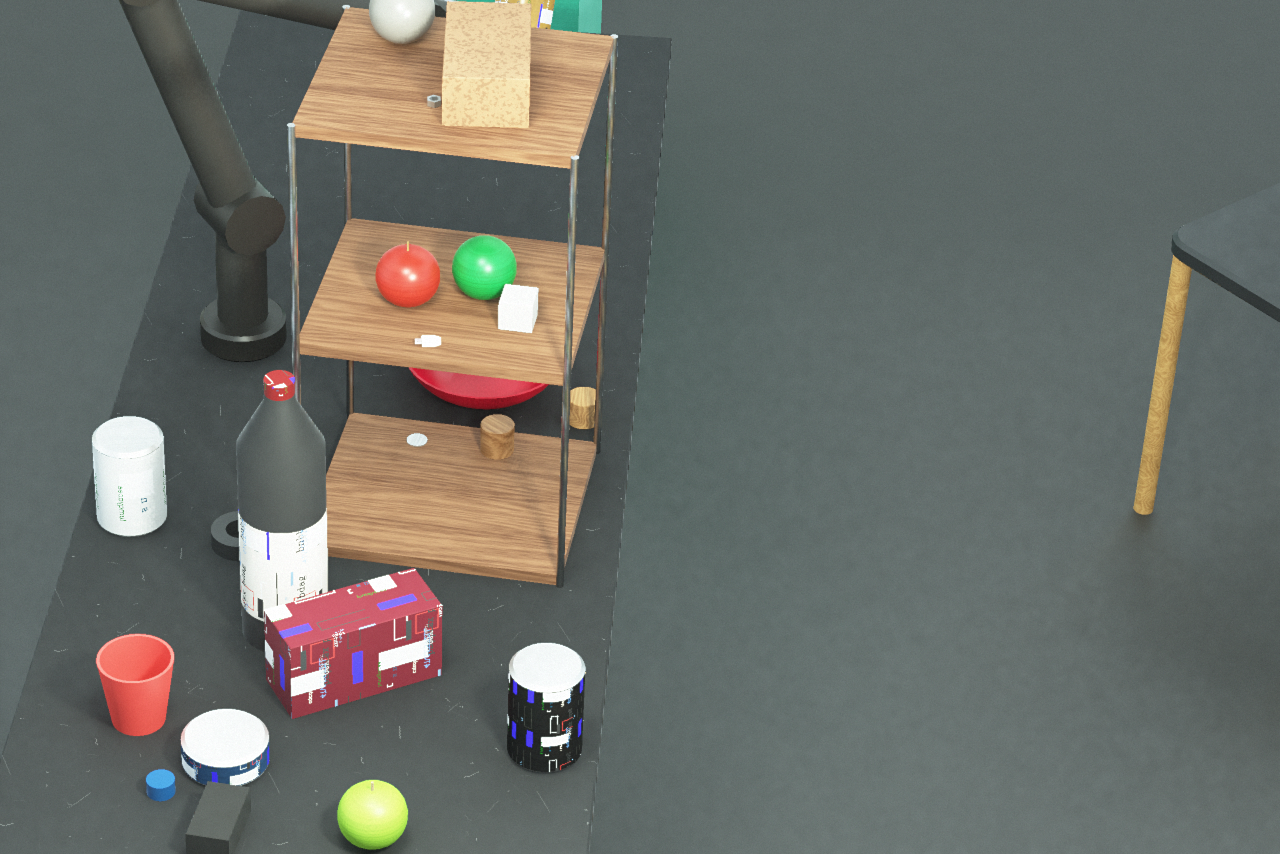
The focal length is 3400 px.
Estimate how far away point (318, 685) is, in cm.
336.5
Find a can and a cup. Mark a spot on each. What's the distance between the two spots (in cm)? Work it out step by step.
Can: pixel (545, 707), depth ≈ 327.1 cm
Cup: pixel (136, 682), depth ≈ 329.2 cm
Gap across the image ≈ 39.7 cm
Depth gap = 329.2 - 327.1 = 2.1 cm
Distance = sqrt(gap across the image^2 + depth gap^2) = sqrt(39.7^2 + 2.1^2) = 39.8 cm
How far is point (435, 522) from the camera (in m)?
3.624
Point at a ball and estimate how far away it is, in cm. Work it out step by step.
Position in the image: (484, 267)
Edges: (461, 290), (506, 244)
Size in the image = sqrt((506 - 461)^2 + (290 - 244)^2) = 64 px
Physical size ≈ 6.5 cm
Depth = focal length * physical size / size in the image = 3400 * 6.5 / 64 = 345.3 cm
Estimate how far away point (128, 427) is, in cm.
357.6
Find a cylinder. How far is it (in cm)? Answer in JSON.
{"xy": [582, 407], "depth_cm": 377.8}
